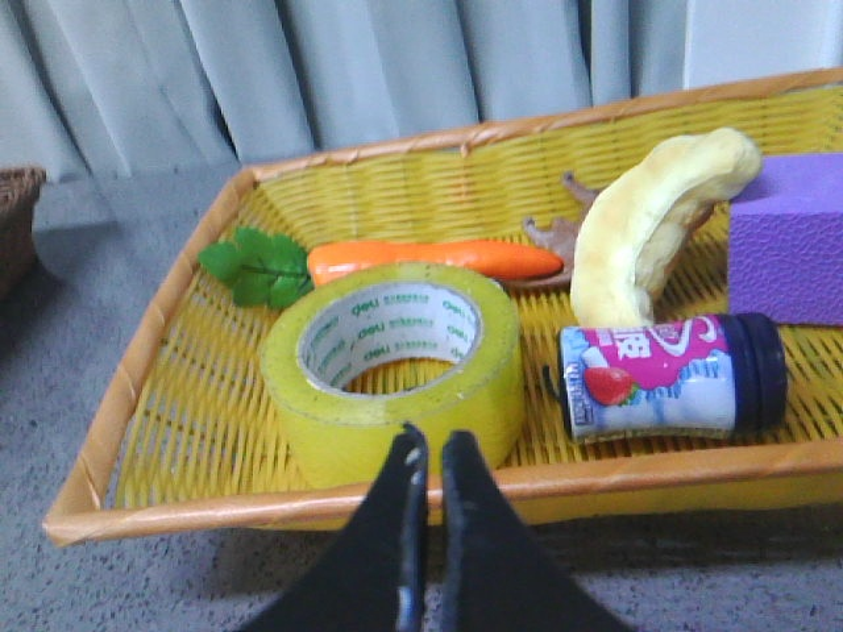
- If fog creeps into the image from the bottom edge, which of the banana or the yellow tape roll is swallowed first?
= the yellow tape roll
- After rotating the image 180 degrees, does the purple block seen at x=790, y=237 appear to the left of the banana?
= yes
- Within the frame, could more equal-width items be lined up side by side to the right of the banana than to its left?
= no
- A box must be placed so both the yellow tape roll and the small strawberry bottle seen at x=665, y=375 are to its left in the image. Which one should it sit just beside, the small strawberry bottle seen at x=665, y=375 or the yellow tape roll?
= the small strawberry bottle
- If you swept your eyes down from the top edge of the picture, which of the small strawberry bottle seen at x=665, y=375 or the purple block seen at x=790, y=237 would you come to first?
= the purple block
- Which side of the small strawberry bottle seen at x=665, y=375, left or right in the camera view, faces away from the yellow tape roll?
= right
